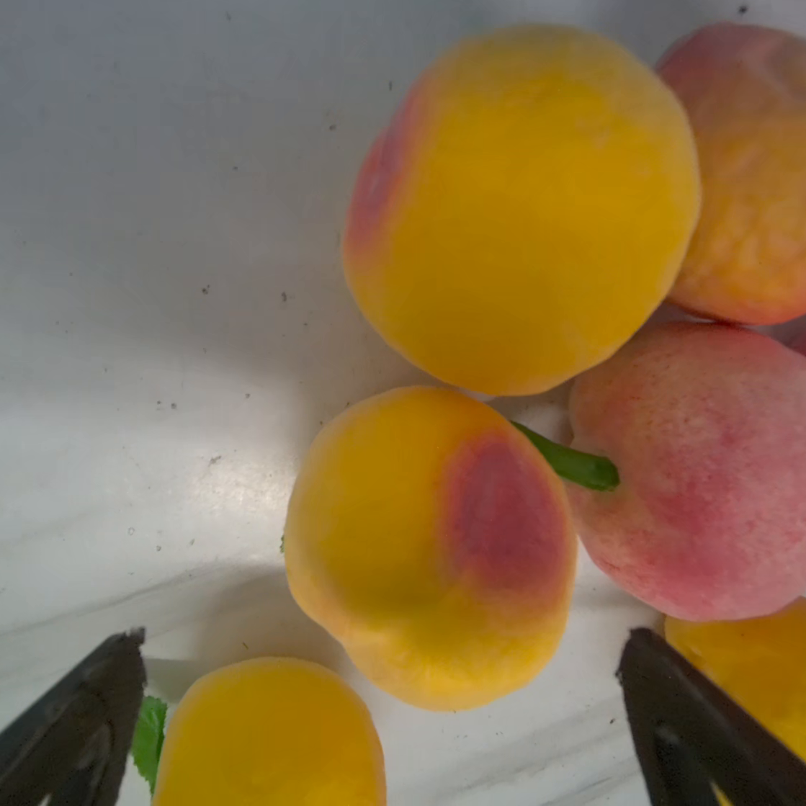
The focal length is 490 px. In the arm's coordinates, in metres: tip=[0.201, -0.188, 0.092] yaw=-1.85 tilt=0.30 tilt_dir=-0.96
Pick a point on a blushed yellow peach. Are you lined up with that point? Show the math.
Blushed yellow peach: at (424, 549)
Where the gripper would land: (356, 603)
Error right in the image ≈ 0.014 m
Error up in the image ≈ 0.012 m
Image right, in the arm's axes = (cos(yaw), sin(yaw)) = (cos(-1.85), sin(-1.85)) = (-0.276, -0.961)
Image up, in the arm's axes = (-sin(yaw), cos(yaw)) = (0.961, -0.276)
Move = error right * image right + error up * image up = 0.014 * (-0.276, -0.961) + 0.012 * (0.961, -0.276) = (0.008, -0.017) m
Goal = tip + move = (0.201, -0.188) + (0.008, -0.017) = (0.209, -0.205) m
Distance to move = sqrt(0.008^2 + (-0.017)^2) = 0.019 m
Lined up (within 0.02 m)? 0.019 < 0.02, so yes
